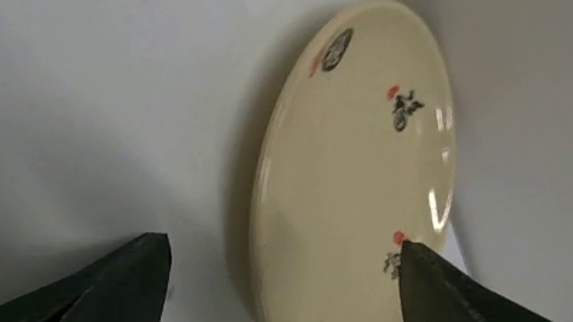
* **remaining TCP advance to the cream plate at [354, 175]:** 2.5 in
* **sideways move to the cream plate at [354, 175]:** 1.1 in to the right
